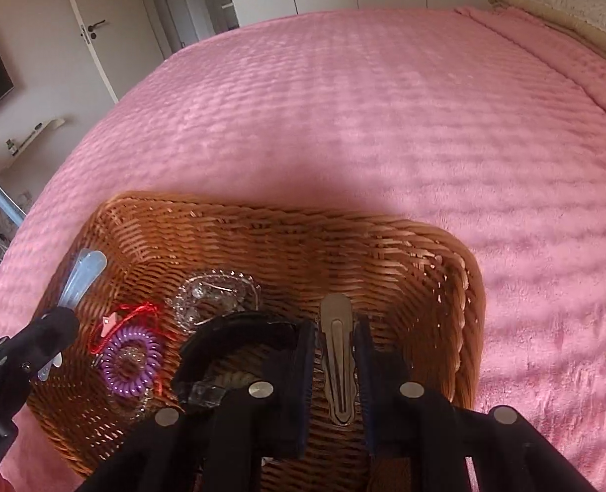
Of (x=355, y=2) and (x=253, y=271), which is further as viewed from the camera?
(x=355, y=2)

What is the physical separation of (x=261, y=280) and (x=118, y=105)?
2.665 ft

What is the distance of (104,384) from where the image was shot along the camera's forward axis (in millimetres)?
177

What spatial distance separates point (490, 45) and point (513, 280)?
0.618m

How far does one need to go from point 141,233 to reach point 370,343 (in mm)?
218

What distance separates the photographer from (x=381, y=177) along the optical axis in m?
0.253

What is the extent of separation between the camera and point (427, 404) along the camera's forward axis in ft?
0.219

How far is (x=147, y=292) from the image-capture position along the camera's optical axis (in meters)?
0.220

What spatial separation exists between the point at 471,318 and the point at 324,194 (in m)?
0.170

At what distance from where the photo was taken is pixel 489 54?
0.434m

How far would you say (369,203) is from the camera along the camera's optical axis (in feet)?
0.780

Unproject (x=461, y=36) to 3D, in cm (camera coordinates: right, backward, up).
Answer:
(35.4, -52.5, 50.5)

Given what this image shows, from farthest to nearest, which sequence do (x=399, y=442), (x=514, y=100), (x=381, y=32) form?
(x=381, y=32), (x=514, y=100), (x=399, y=442)

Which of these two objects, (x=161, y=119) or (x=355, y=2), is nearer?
(x=161, y=119)

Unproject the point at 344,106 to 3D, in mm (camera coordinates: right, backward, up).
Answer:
(48, -345, 172)

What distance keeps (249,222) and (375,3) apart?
1.843m

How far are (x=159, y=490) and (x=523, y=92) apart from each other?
53.0 cm

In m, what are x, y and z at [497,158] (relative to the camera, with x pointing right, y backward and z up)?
(0.186, -0.245, 0.088)

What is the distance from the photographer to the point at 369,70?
0.414 metres

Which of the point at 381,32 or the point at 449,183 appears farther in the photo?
the point at 381,32

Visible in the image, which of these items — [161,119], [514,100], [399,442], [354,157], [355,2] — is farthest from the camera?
[355,2]

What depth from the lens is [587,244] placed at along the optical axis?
6.66 inches

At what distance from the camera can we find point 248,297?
0.188 m
